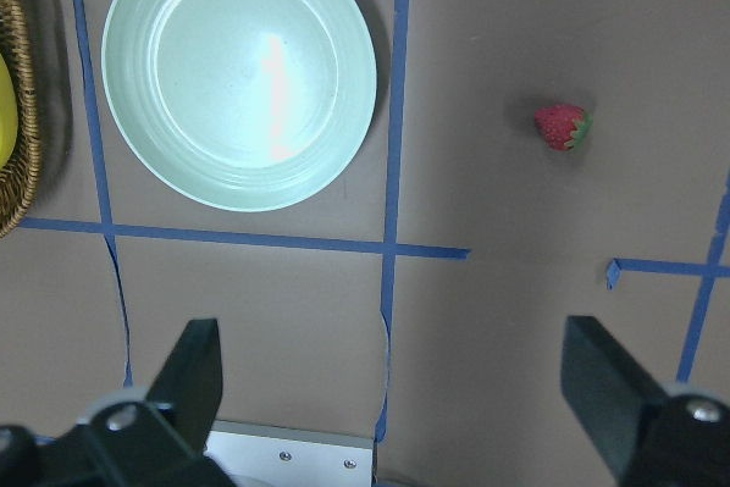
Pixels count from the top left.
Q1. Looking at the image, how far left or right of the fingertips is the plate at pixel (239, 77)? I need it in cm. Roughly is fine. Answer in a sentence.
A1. The lateral shift required before the jaws line up with the plate at pixel (239, 77) is 10 cm to the left.

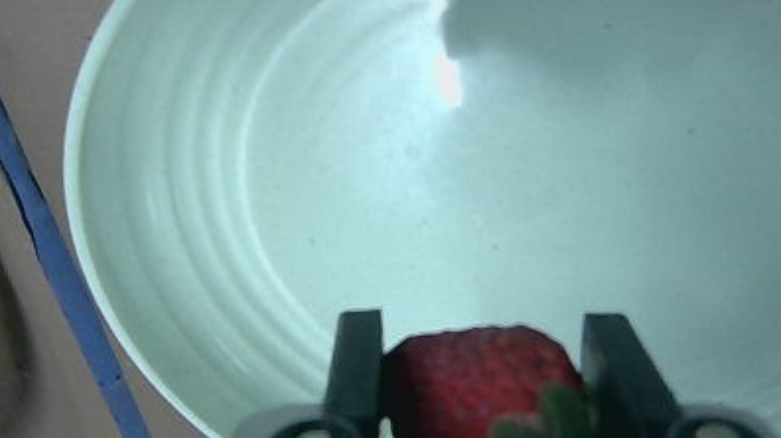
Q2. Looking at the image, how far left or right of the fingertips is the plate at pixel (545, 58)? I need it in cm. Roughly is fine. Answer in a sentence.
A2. The lateral shift required before the jaws line up with the plate at pixel (545, 58) is 1 cm to the right.

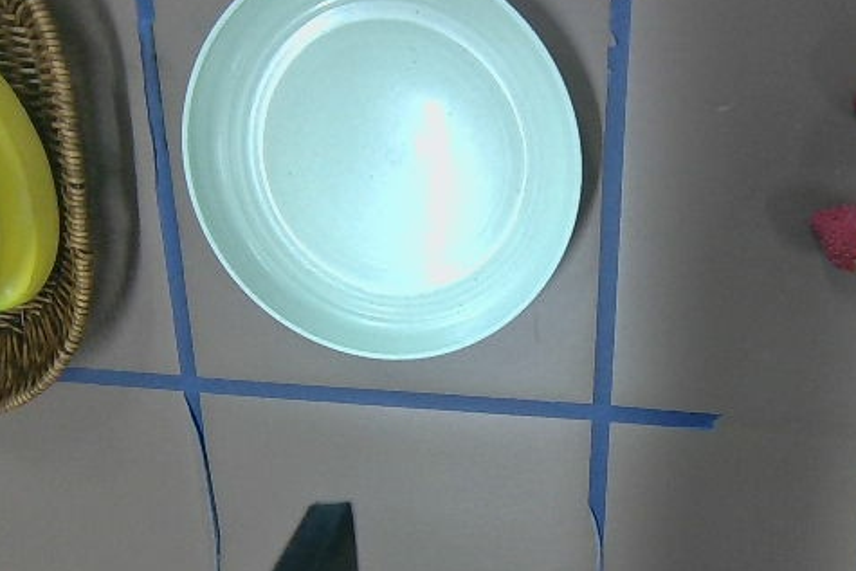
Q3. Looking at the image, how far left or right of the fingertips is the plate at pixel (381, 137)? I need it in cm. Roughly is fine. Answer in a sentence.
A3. The lateral shift required before the jaws line up with the plate at pixel (381, 137) is 10 cm to the left.

